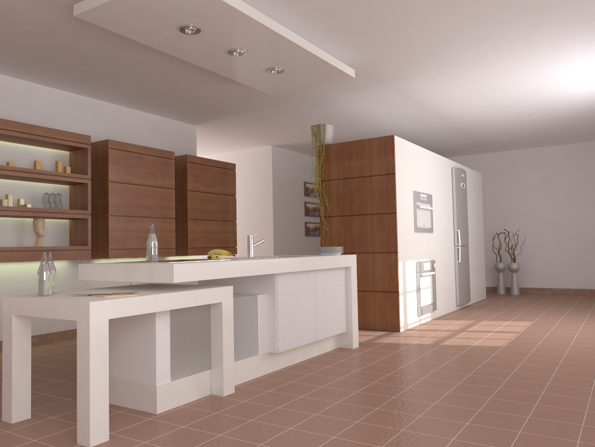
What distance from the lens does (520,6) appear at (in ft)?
11.7

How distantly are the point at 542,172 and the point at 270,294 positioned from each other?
22.8 ft

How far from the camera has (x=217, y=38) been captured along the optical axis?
3.68m

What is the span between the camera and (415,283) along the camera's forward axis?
5.65 m

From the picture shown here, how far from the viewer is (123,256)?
5315 millimetres

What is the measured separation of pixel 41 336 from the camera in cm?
492

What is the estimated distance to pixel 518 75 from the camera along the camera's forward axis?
199 inches

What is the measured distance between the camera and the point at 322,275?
4112 mm

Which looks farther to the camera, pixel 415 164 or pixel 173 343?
pixel 415 164

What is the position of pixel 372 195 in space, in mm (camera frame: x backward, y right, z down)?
(-5413, 787, -287)

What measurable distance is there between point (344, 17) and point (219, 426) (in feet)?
9.21

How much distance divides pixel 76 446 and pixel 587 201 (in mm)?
8518

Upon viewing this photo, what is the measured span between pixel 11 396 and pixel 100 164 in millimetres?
3057

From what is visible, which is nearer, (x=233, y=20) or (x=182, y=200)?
(x=233, y=20)

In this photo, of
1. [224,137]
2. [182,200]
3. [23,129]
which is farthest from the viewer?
[224,137]

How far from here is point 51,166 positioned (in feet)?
16.5

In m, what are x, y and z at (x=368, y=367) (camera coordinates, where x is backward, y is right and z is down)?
(-3.74, 0.51, 1.03)

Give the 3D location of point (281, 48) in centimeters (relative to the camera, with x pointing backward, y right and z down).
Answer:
(-388, -12, -131)

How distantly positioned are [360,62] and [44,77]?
291 cm

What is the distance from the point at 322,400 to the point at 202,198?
12.7 feet

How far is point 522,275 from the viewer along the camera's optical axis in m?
8.99

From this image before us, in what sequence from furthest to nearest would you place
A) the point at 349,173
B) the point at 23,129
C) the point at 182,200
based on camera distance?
1. the point at 182,200
2. the point at 349,173
3. the point at 23,129

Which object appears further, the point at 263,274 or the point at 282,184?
the point at 282,184
